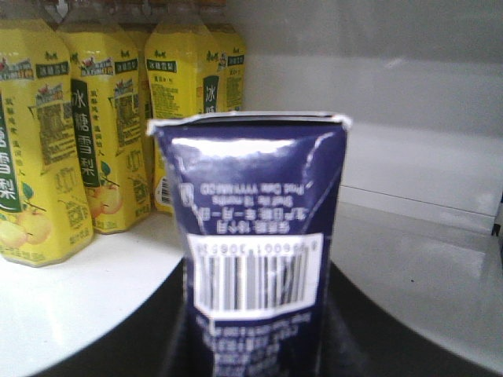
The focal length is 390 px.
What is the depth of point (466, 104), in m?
0.351
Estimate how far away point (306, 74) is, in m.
0.410
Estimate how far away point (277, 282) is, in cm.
7.2
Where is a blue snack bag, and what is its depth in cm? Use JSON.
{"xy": [254, 177], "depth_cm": 7.1}
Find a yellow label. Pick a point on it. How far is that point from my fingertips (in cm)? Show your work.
Where the fingertips would meet: at (251, 272), depth ~ 12.0 cm
Yellow label: at (45, 225), depth ~ 29.1 cm
Forward = object depth - fingertip depth = 29.1 - 12.0 = 17.1 cm
Right of the fingertips ~ -15.3 cm
Down from the fingertips ~ 0.7 cm
Total distance = sqrt(forward**2 + right**2 + down**2) = sqrt(17.1**2 + (-15.3)**2 + 0.7**2) = 23.0 cm
